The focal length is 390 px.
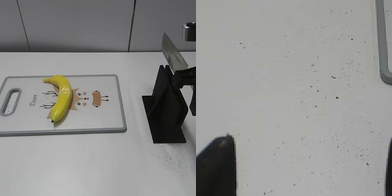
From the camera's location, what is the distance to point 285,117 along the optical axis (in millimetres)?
377

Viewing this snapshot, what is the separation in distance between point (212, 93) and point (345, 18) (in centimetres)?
17.1

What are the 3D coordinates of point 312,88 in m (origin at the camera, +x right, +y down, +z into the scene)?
(0.018, -0.010, 0.393)

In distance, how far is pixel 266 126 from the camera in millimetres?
374

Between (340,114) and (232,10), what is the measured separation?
0.622 feet

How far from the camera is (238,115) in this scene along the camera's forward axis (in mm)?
382

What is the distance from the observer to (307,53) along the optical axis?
418 millimetres

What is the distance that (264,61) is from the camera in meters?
0.416

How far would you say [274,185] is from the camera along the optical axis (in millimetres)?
342

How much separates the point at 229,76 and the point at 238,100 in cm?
3.3

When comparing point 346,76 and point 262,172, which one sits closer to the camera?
point 262,172

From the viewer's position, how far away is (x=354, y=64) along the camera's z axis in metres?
0.405

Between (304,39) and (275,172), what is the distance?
15.4cm

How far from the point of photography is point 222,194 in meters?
0.107

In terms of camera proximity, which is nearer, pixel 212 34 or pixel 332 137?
pixel 332 137

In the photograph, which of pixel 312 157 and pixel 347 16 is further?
pixel 347 16

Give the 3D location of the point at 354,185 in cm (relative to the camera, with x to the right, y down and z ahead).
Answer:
(5.0, 7.2, 33.6)

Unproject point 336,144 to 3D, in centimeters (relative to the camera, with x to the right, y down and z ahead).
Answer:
(3.8, 4.1, 35.8)

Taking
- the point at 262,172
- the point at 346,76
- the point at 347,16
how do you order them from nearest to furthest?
the point at 262,172 < the point at 346,76 < the point at 347,16

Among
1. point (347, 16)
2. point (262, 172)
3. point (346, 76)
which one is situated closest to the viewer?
point (262, 172)

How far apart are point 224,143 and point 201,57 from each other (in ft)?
1.074

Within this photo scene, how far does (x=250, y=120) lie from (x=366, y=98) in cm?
11.4

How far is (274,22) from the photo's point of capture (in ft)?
1.464
